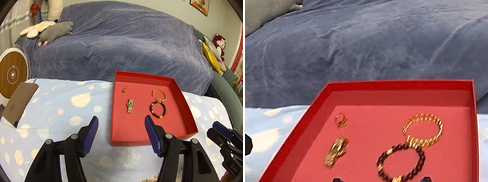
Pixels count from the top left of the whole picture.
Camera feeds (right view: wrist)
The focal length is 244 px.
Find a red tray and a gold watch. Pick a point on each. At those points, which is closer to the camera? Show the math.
Red tray: pixel (475, 180), depth ≈ 22.0 cm
Gold watch: pixel (335, 152), depth ≈ 33.0 cm
Compare the depths: 22.0 < 33.0
Closer to the camera: red tray
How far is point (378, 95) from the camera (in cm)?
39.3
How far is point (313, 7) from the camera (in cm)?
109.4
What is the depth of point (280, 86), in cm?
95.2
